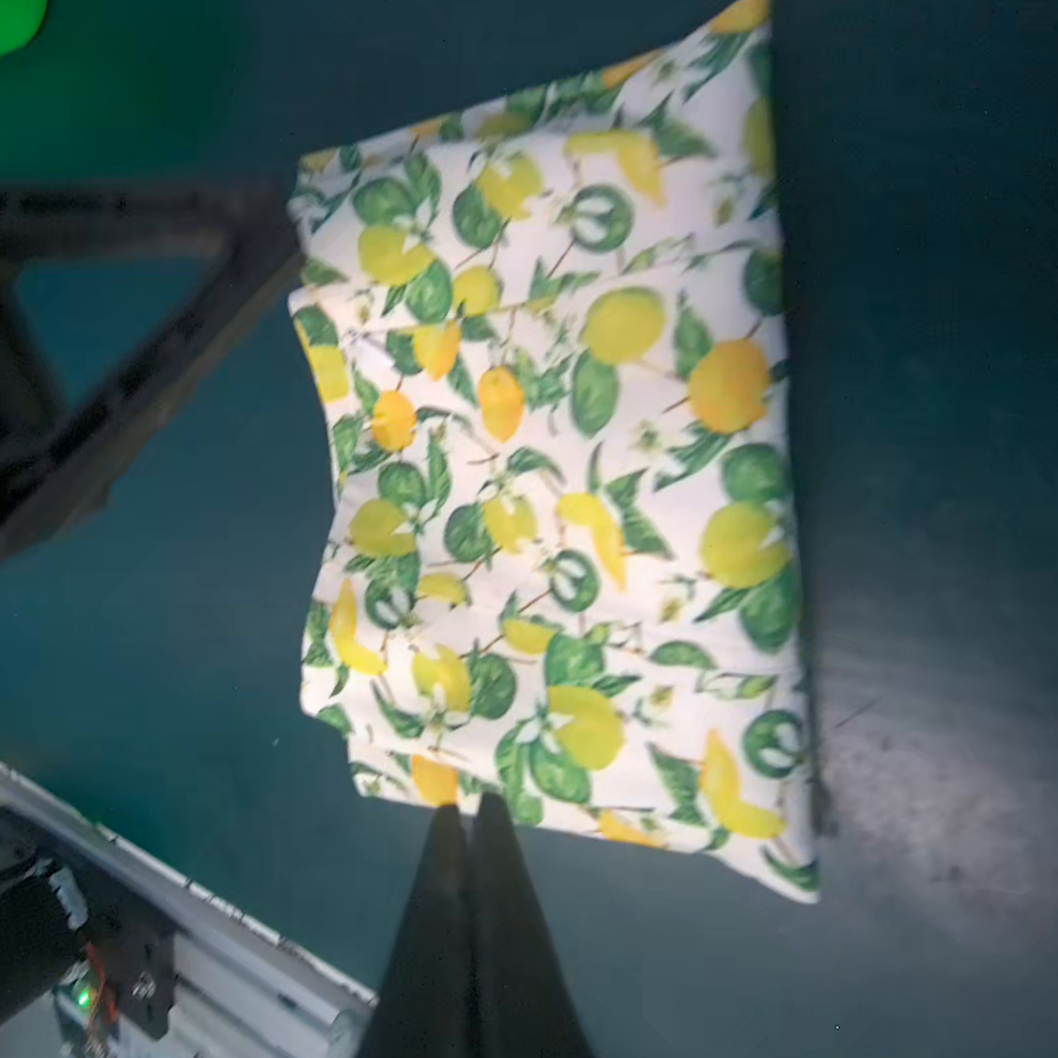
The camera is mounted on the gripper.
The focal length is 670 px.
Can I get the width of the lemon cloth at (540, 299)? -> About 164 mm across.
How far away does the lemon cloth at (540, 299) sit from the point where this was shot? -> That's 216 mm.
